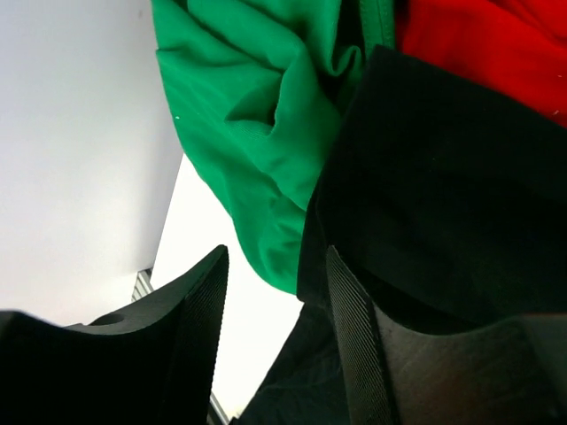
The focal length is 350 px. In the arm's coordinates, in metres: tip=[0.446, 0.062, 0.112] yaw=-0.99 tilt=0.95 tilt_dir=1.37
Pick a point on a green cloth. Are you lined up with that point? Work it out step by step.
Green cloth: pixel (246, 65)
Where the gripper would land, going straight down: (318, 240)
Gap right in the image ~ -0.051 m
Gap up in the image ~ 0.085 m
Image right, in the arm's axes = (cos(yaw), sin(yaw)) = (cos(-0.99), sin(-0.99)) = (0.549, -0.836)
Image up, in the arm's axes = (-sin(yaw), cos(yaw)) = (0.836, 0.549)
Move = gap right * image right + gap up * image up = -0.051 * (0.549, -0.836) + 0.085 * (0.836, 0.549) = (0.043, 0.089) m
Goal = tip + move = (0.446, 0.062) + (0.043, 0.089) = (0.489, 0.151) m
Length of the move = sqrt(0.043**2 + 0.089**2) = 0.099 m
Lined up (within 0.02 m)? 0.099 >= 0.02, so no
